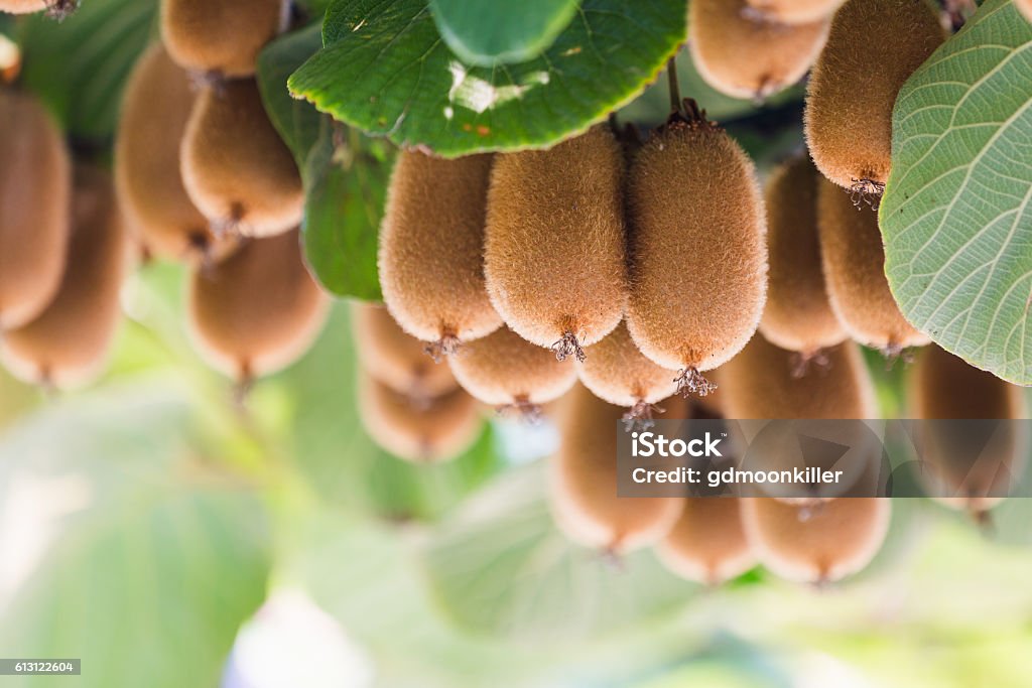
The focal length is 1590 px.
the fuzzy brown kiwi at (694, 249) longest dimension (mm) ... 72
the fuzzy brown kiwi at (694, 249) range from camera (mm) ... 406
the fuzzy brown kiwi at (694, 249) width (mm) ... 34
